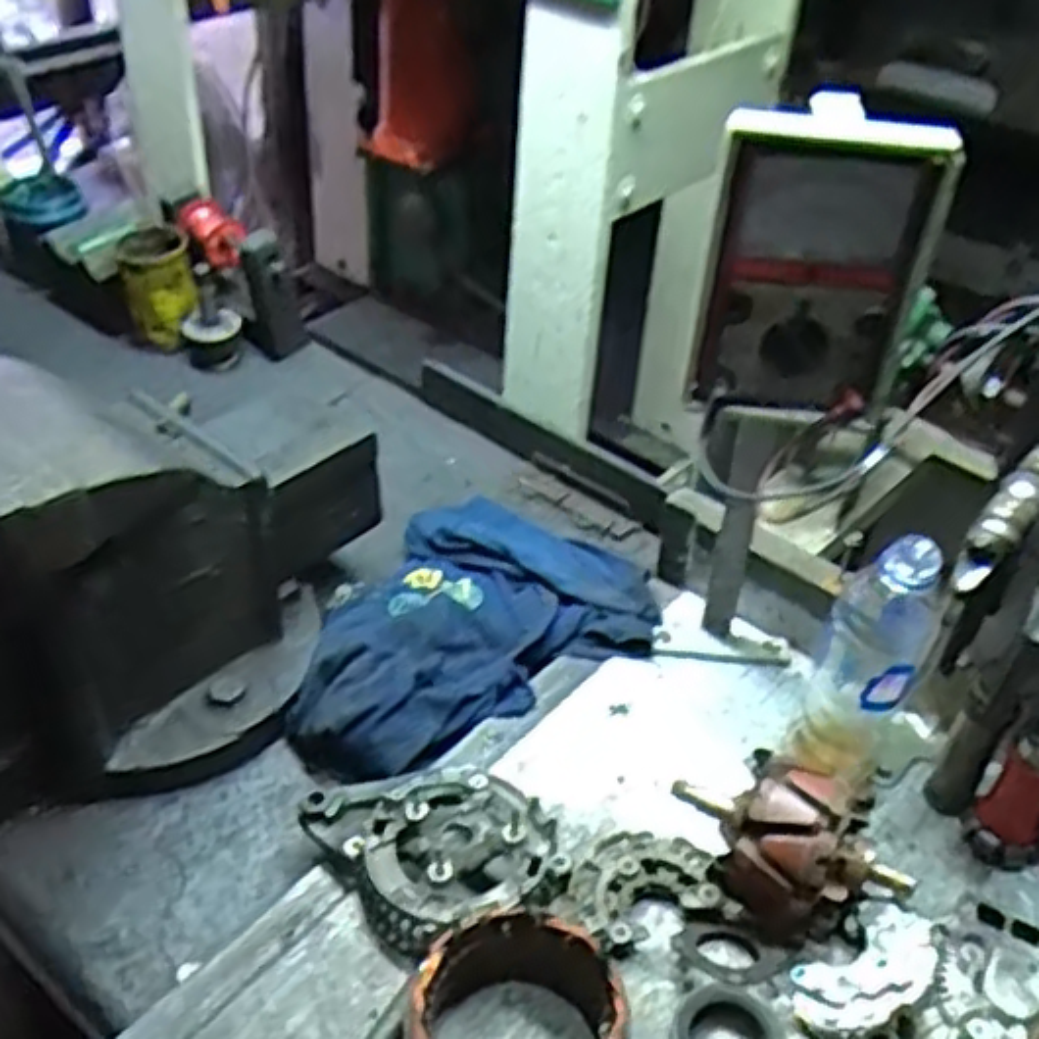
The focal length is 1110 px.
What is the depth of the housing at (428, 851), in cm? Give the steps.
Opposite edges: (343, 883), (533, 800)
Real size ≈ 13.0 cm
Size in the image = √((533 - 343)² + (883 - 800)²) = 207 px
Depth = focal length · real size / size in the image = 1110 · 13.0 / 207 = 69.7 cm
